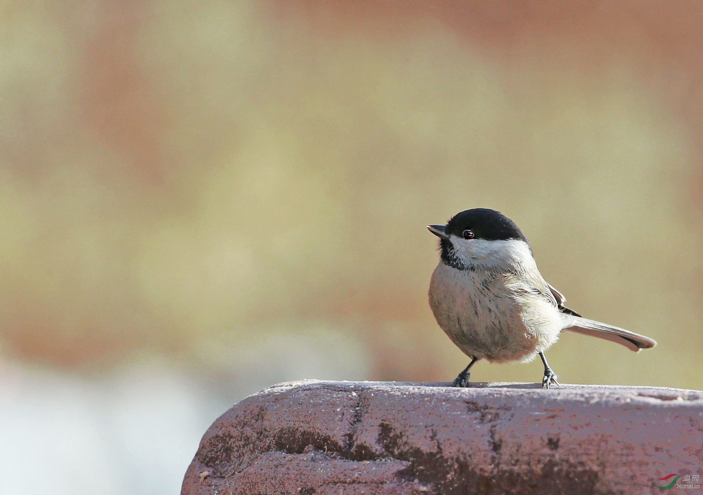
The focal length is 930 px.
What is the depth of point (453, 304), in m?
0.34
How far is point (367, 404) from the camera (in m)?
0.26
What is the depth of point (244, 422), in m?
0.28
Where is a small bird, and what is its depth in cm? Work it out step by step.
Location: (503, 296)
Edges: (427, 227), (636, 351)
Size in the image = √((636 - 427)² + (351 - 227)²) = 243 px
Real size ≈ 9.0 cm
Depth = focal length × real size / size in the image = 930 × 9.0 / 243 = 34.4 cm
